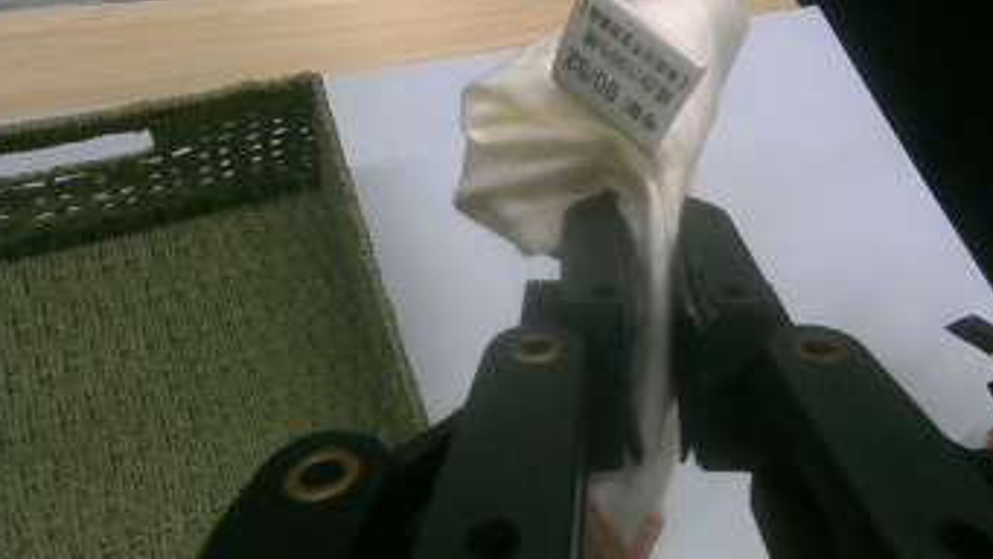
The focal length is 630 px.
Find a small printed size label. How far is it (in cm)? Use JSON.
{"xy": [624, 71], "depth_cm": 9.2}
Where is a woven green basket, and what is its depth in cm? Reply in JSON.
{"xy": [182, 336], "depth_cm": 36.9}
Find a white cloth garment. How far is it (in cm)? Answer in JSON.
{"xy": [546, 158], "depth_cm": 10.7}
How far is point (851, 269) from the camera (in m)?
0.575
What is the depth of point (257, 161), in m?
0.390
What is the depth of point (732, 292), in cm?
8.0
